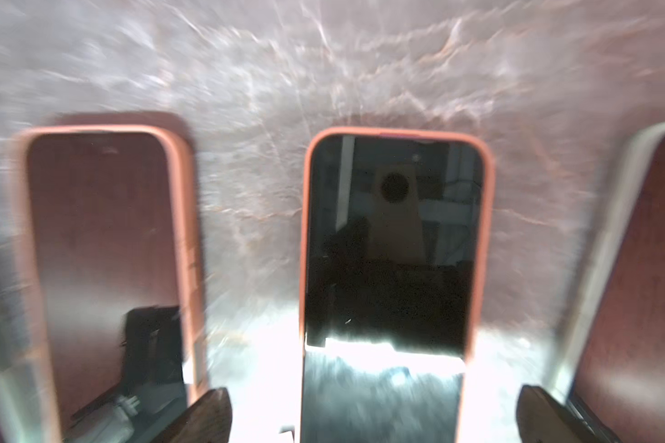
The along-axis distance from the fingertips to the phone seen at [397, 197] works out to 5.7 cm.
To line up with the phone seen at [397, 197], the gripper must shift right.
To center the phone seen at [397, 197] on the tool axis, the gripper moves 1.1 cm to the right and 4.4 cm up.
